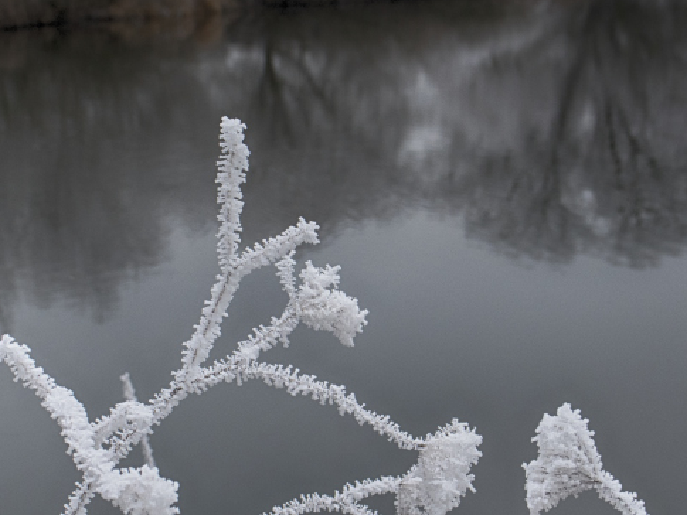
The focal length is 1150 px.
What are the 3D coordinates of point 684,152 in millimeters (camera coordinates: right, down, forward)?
(2630, -813, 8899)

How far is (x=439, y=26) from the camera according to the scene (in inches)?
844

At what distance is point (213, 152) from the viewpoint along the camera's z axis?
864 cm

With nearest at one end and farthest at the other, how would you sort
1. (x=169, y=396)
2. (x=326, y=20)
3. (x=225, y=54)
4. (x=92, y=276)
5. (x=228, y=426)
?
(x=169, y=396), (x=228, y=426), (x=92, y=276), (x=225, y=54), (x=326, y=20)

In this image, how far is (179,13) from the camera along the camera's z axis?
82.6ft

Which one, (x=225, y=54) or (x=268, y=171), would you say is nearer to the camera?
(x=268, y=171)

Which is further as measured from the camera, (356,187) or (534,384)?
(356,187)

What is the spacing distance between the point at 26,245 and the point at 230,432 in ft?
9.03

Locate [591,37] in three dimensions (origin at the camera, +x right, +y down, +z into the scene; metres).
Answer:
(3.90, -3.47, 18.18)

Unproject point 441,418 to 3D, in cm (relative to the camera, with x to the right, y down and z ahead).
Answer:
(32, 53, 384)

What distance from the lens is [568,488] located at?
3.03 feet

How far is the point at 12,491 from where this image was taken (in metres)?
3.33

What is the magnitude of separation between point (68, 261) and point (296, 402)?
86.1 inches

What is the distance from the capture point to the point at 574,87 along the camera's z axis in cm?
1254

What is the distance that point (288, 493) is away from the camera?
10.9 feet

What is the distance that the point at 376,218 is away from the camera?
6.79 metres

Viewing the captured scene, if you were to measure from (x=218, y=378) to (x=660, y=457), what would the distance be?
2.77 metres

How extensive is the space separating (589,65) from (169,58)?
5.68m

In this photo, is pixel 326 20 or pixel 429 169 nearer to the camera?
pixel 429 169

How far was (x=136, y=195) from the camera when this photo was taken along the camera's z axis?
23.9 ft

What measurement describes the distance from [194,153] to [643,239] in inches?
152

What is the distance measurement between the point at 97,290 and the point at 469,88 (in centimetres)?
803

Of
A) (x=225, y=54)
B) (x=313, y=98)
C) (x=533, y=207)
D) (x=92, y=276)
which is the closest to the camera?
(x=92, y=276)
